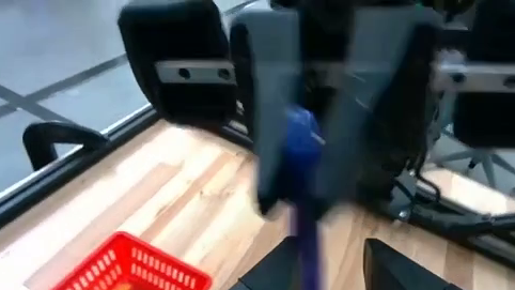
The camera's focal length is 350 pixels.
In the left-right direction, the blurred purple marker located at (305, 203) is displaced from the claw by 11 millimeters left.
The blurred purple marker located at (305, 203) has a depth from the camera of 95 millimeters.
